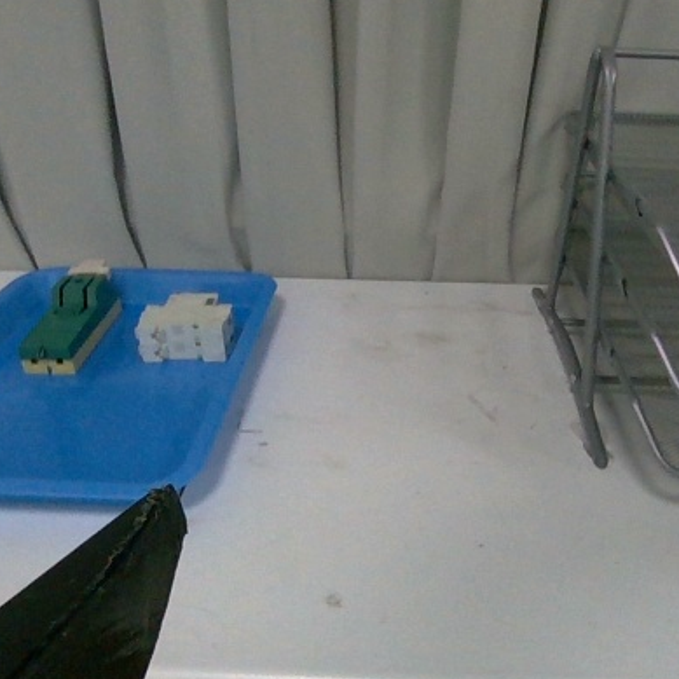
**Could you work out how far sideways the hand has to go to line up with the rack @ (596, 269) (cm)? Roughly is fine.**
right by 14 cm

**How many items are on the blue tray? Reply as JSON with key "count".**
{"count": 2}

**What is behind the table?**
A pale grey pleated curtain

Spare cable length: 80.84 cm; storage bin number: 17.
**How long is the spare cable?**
The spare cable is 80.84 cm long.

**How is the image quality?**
The image is somewhat soft and grainy, with dim, even lighting.

**how far till the fingertips are even with the rack @ (596, 269)
Give it in cm. Roughly is fine.**
38 cm

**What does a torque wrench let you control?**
How tightly a fastener is turned

